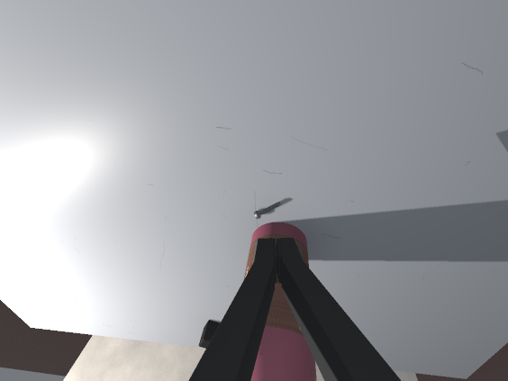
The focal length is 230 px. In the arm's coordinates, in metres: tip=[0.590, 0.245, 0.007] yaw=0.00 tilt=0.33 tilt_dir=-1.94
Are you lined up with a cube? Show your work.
Cube: pixel (208, 333)
Going straight down, the gripper lands at: (280, 189)
Gap right in the picture ≈ -0.088 m
Gap up in the picture ≈ -0.246 m
Picture right, in the arm's axes = (cos(yaw), sin(yaw)) = (cos(0.00), sin(0.00)) = (1.000, 0.000)
Picture up, in the arm's axes = (-sin(yaw), cos(yaw)) = (0.000, 1.000)
Move = gap right × picture right + gap up × picture up = -0.088 × (1.000, 0.000) + (-0.246) × (0.000, 1.000) = (-0.088, -0.246) m
New position = tip + move = (0.590, 0.245) + (-0.088, -0.246) = (0.502, -0.001) m
Distance to move = √((-0.088)² + (-0.246)²) = 0.261 m
Lined up (within 0.02 m)? 0.261 ≥ 0.02, so no
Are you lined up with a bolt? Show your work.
Bolt: pixel (266, 210)
Going straight down, the gripper lands at: (280, 189)
Gap right in the picture ≈ -0.011 m
Gap up in the picture ≈ -0.021 m
Picture right, in the arm's axes = (cos(yaw), sin(yaw)) = (cos(0.00), sin(0.00)) = (1.000, 0.000)
Picture up, in the arm's axes = (-sin(yaw), cos(yaw)) = (0.000, 1.000)
Move = gap right × picture right + gap up × picture up = -0.011 × (1.000, 0.000) + (-0.021) × (0.000, 1.000) = (-0.011, -0.021) m
New position = tip + move = (0.590, 0.245) + (-0.011, -0.021) = (0.579, 0.224) m
Distance to move = √((-0.011)² + (-0.021)²) = 0.024 m
Lined up (within 0.02 m)? 0.024 ≥ 0.02, so no
